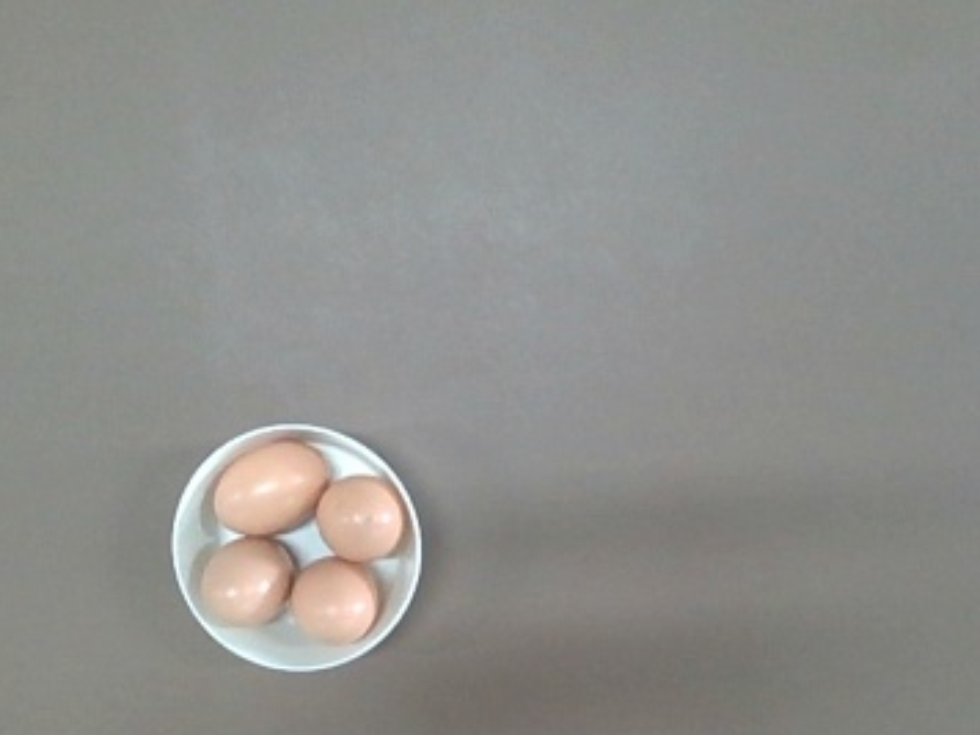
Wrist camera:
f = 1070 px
> Is the arm more likely to bump nearby things while moving the bowl at [273, 645] than while moving the egg at [268, 494]?
a: yes b: no
a: yes
> Which would you need a bigger bag to carry, the bowl at [273, 645] or the egg at [268, 494]?
a: the bowl b: the egg
a: the bowl
